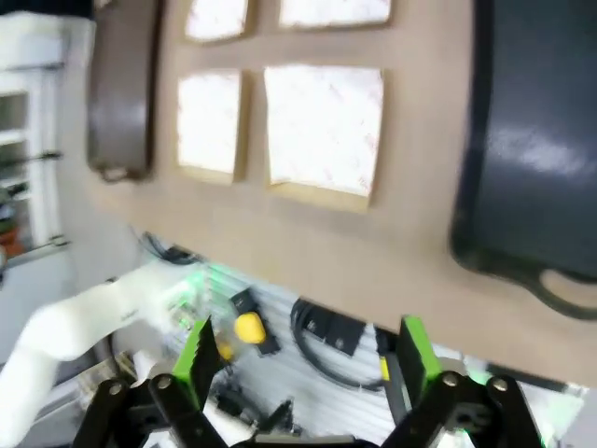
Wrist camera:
Depth-wise, of point (594, 278) and point (33, 287), the nearer is point (594, 278).
Comparing point (186, 387) and point (32, 141), the smaller distance from the camera belongs to point (186, 387).
Point (231, 145) is at a depth of 436 millimetres.
The depth of point (532, 127) is 241 millimetres.
The segment joining point (262, 63) and point (32, 141) has a length of 3746 millimetres.
